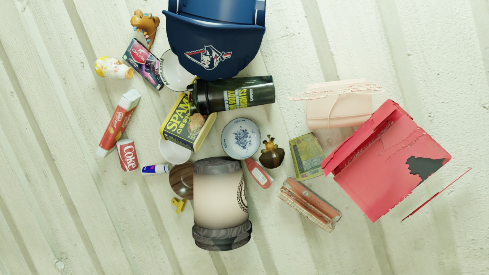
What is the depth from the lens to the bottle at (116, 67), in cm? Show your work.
Opposite edges: (94, 65), (133, 72)
Actual size across the view ≈ 11.7 cm
Size in the image = √((133 - 94)² + (72 - 65)²) = 40 px
Focal length ≈ 350 px
Distance = focal length · actual size / size in the image = 350 · 11.7 / 40 = 102.4 cm
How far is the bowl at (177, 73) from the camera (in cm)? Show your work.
Opposite edges: (162, 54), (190, 84)
Actual size across the view ≈ 11.2 cm
Size in the image = √((190 - 162)² + (84 - 54)²) = 41 px
Distance = focal length · actual size / size in the image = 350 · 11.2 / 41 = 95.6 cm
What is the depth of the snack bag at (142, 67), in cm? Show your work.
Opposite edges: (126, 50), (163, 85)
Actual size across the view ≈ 14.9 cm
Size in the image = √((163 - 126)² + (85 - 50)²) = 51 px
Distance = focal length · actual size / size in the image = 350 · 14.9 / 51 = 102.3 cm
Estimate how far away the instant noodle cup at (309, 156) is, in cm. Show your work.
Opposite edges: (303, 134), (312, 178)
Actual size across the view ≈ 11.5 cm
Size in the image = √((312 - 303)² + (178 - 134)²) = 45 px
Distance = focal length · actual size / size in the image = 350 · 11.5 / 45 = 89.4 cm
